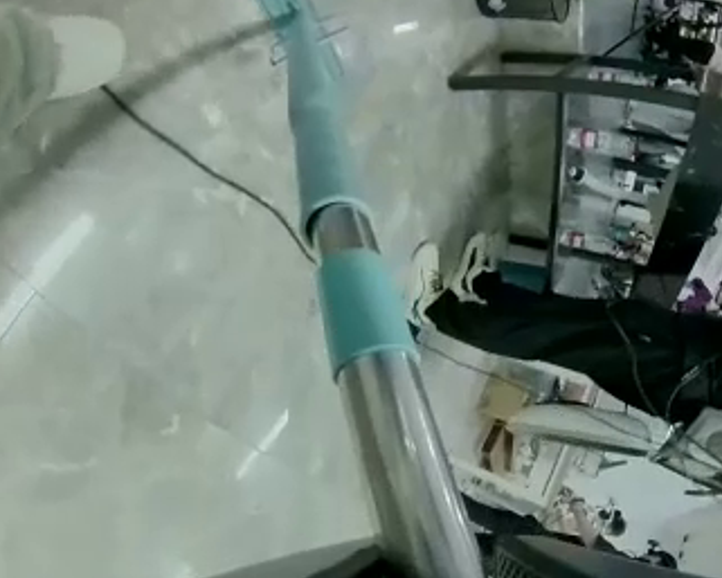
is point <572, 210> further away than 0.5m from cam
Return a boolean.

true

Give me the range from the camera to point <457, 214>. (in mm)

Estimated at 1288mm.

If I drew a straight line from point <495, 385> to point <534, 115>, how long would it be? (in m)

That's roughly 1.721m.

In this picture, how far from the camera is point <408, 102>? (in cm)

Approximately 91.7cm.

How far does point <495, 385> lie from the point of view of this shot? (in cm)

It's roughly 220.4cm from the lens.

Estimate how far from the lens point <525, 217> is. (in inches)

Roughly 66.7in from the viewpoint.

